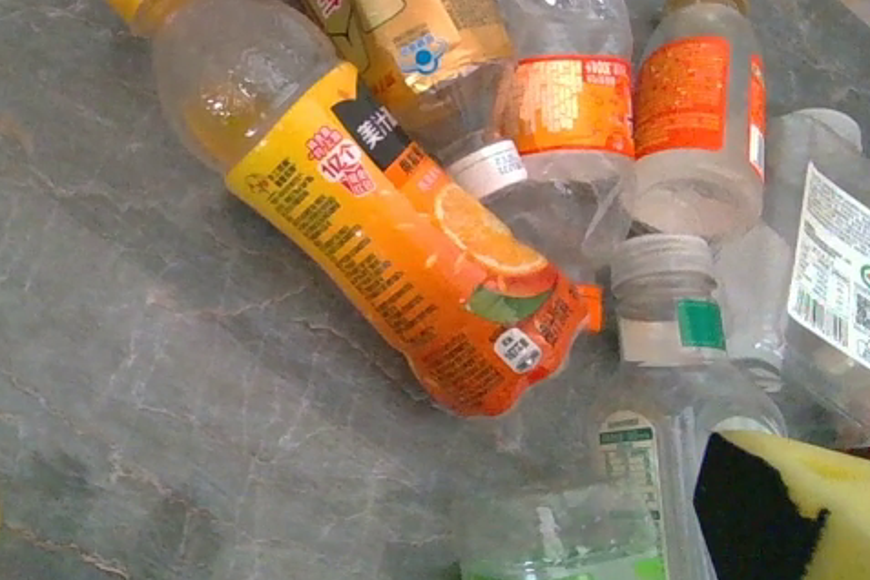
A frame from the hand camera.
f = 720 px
**Question:** Moving a pointer rightward across the image, is the green-labelled bottle seen at 571,579 reached after the orange-labelled bottle seen at 380,216?
**Answer:** yes

**Question:** If someone viewed this photo upside down, would the green-labelled bottle seen at 571,579 look higher than the orange-labelled bottle seen at 380,216 to them?
**Answer:** yes

**Question:** Which way, left or right in the camera view, would the orange-labelled bottle seen at 380,216 need to slide to close the horizontal gap with the green-labelled bottle seen at 571,579?
**Answer:** right

